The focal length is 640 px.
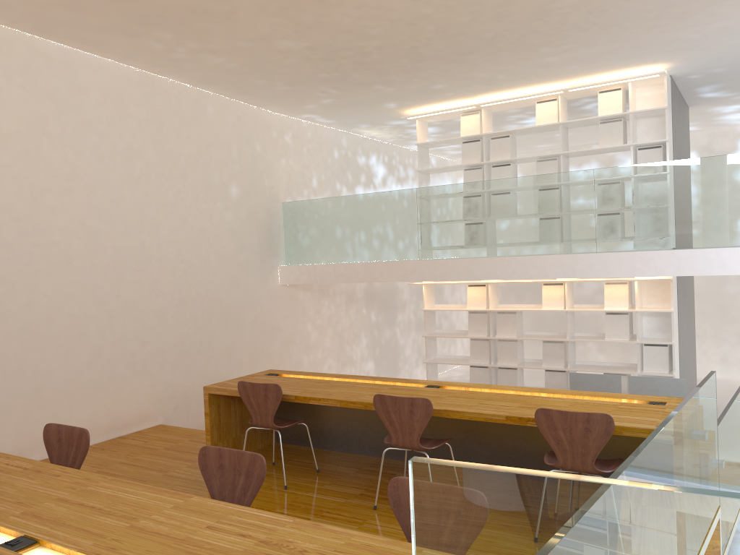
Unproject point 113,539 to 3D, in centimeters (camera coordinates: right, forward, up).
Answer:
(-84, 210, -86)

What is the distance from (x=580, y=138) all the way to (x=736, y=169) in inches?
208

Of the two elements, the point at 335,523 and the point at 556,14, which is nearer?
the point at 335,523

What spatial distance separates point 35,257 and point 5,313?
503mm

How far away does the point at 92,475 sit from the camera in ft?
9.08

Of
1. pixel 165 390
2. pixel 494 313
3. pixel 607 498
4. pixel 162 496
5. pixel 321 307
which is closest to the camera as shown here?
pixel 607 498

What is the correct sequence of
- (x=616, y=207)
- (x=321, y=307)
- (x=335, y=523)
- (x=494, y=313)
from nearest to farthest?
(x=335, y=523), (x=616, y=207), (x=494, y=313), (x=321, y=307)

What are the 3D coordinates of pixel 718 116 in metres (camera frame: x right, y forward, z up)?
(4.93, 9.06, 2.27)

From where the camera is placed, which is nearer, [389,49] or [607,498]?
[607,498]

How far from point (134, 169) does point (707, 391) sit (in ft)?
16.4

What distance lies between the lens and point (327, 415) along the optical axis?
16.6ft

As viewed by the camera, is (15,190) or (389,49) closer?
(15,190)

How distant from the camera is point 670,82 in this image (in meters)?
6.78

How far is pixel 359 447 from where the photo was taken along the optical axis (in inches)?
193

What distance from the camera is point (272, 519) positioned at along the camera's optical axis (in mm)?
2215

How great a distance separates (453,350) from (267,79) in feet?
22.6

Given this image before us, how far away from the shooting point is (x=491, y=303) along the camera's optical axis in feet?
25.0

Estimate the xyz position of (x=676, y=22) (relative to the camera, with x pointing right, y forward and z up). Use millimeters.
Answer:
(2499, 5220, 2075)

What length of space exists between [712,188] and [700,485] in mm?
3055

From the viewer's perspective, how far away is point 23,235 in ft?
16.6

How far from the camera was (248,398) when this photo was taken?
4.37 metres

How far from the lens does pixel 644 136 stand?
6888 mm

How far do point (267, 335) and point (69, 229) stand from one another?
107 inches
